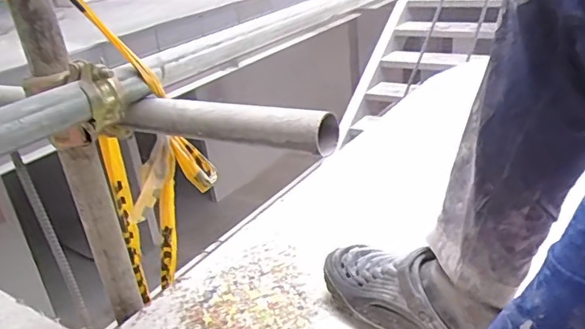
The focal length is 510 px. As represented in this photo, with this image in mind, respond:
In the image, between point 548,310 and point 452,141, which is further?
point 452,141

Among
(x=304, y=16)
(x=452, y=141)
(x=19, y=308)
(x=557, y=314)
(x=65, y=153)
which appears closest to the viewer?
(x=557, y=314)

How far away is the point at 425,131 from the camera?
1634 millimetres

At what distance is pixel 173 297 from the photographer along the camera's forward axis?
2.624 feet

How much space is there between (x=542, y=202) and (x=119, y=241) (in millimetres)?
559

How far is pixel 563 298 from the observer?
0.364 m

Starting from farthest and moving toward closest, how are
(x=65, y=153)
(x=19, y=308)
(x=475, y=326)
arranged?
(x=19, y=308)
(x=65, y=153)
(x=475, y=326)

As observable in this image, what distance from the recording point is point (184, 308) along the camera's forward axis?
777 mm

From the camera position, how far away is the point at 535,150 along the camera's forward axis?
50.2 cm

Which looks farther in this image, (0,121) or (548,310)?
(0,121)

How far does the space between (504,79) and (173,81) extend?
0.419 metres

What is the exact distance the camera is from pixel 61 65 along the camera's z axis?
0.618 metres

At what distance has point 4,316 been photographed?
31.35 inches

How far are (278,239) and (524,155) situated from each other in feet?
1.688

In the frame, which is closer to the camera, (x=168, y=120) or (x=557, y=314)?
(x=557, y=314)

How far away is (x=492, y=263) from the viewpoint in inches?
21.91

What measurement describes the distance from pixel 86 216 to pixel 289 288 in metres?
0.321

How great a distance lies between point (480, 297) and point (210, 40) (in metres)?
0.504

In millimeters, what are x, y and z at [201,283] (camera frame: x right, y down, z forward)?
(-148, 194, 830)

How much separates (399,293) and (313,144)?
9.71 inches

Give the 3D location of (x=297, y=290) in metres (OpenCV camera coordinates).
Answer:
(0.008, 0.196, 0.792)

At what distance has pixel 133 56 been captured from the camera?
0.624 metres

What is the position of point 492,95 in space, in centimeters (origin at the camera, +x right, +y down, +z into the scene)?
(21.1, -7.3, 53.7)
